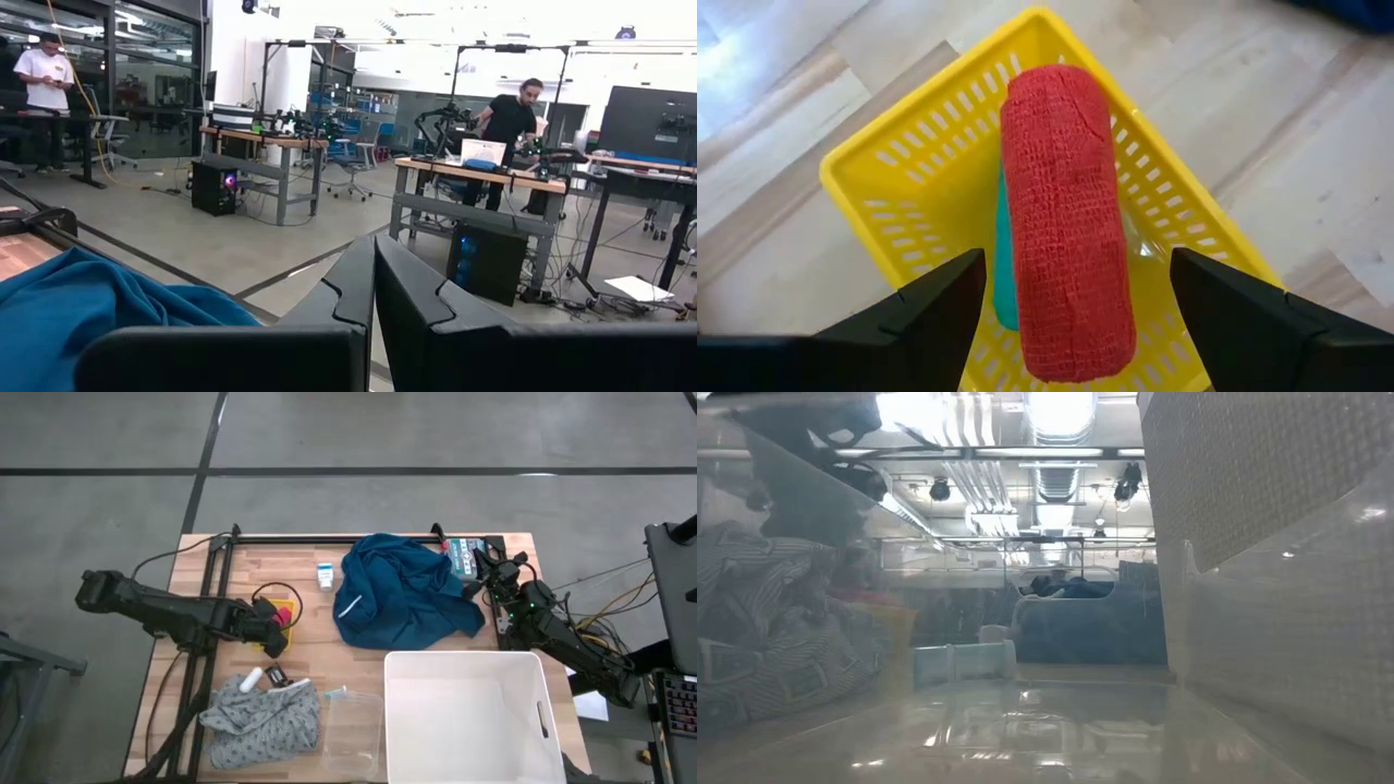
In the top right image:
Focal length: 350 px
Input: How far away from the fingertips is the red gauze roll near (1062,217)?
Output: 1.4 centimeters
